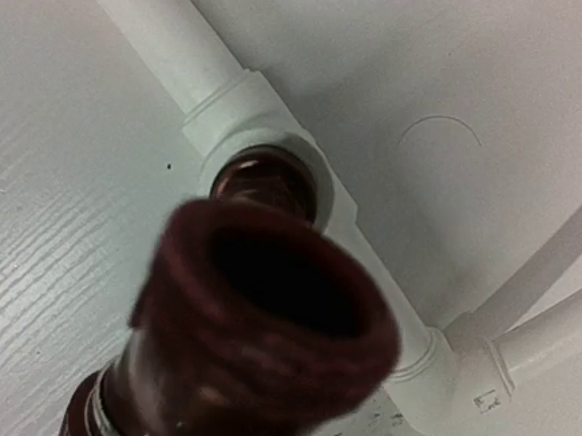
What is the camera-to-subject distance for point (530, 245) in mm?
219

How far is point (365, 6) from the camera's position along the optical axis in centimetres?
18.3

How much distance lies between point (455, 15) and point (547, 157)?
88 mm

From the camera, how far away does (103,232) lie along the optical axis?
0.16 m

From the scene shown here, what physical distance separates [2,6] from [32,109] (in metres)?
0.05

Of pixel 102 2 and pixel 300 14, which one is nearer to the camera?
pixel 102 2

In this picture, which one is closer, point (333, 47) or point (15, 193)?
point (15, 193)

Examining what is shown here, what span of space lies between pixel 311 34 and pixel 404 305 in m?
0.12

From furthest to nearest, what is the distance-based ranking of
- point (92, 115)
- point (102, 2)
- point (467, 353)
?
point (467, 353) > point (92, 115) > point (102, 2)

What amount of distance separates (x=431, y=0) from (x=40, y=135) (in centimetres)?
17.7

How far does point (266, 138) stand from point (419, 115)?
9.9cm

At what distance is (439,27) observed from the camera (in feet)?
0.64

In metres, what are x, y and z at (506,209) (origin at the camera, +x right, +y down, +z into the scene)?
(0.107, -0.005, 0.212)

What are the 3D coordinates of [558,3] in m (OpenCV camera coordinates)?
(0.152, -0.124, 0.214)

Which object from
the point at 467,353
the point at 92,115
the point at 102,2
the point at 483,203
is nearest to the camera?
the point at 102,2

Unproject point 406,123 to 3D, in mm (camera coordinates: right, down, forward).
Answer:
(50, -41, 193)

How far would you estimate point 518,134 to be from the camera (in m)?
0.21

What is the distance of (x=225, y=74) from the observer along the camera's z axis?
0.14 meters

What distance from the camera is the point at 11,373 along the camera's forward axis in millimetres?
157

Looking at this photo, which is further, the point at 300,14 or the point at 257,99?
the point at 300,14

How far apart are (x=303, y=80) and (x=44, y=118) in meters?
0.10

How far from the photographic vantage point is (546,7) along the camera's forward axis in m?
0.21

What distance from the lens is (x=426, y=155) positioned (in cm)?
19.7
